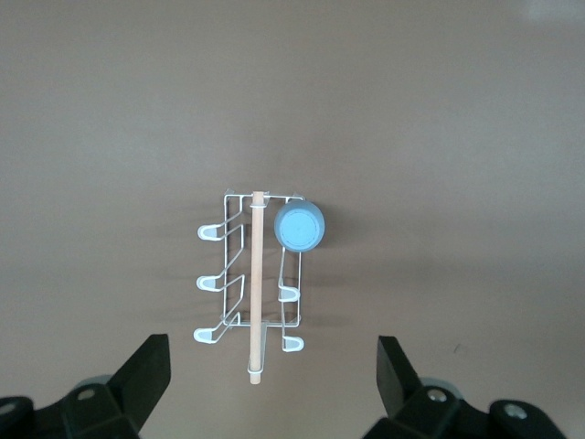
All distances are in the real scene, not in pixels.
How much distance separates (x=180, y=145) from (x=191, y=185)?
0.219 feet

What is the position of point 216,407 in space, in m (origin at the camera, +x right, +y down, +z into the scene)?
(-0.146, 0.340, 0.650)

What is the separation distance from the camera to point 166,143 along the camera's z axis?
1.913ft

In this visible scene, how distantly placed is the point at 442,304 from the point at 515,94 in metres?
0.378

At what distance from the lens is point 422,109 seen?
23.14 inches

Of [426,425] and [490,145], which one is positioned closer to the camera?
[426,425]

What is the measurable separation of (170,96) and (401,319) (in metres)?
0.551

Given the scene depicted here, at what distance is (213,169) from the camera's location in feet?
1.941

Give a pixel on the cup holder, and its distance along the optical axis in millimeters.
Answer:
(258, 274), 443 millimeters

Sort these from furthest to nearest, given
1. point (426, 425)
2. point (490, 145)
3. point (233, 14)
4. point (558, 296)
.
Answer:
point (558, 296) > point (490, 145) > point (233, 14) > point (426, 425)

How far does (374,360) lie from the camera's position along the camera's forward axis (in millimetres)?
646

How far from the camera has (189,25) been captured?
1.835ft

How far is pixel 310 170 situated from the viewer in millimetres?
597

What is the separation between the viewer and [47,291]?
609mm

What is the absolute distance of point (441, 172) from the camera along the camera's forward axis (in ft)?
1.979

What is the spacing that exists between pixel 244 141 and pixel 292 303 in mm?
291

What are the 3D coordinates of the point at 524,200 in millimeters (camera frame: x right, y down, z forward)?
(400, -40, 614)

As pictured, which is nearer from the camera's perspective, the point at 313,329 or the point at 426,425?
the point at 426,425
